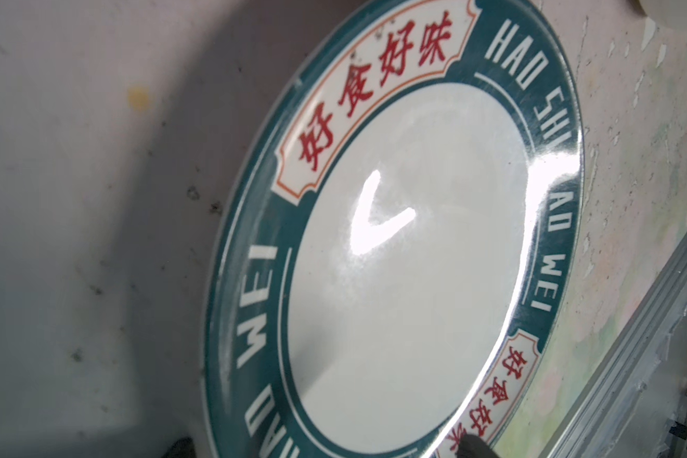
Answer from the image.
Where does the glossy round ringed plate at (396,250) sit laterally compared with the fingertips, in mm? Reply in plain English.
Laterally, the glossy round ringed plate at (396,250) lies away from the gripper tips by 25 mm right.
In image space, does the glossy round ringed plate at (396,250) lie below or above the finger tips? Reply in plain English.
The glossy round ringed plate at (396,250) appears above the finger tips in the picture.
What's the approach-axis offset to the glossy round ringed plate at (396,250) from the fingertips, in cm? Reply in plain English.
Depth-wise, along the approach, the glossy round ringed plate at (396,250) lies in front of the fingers by 4.3 cm.
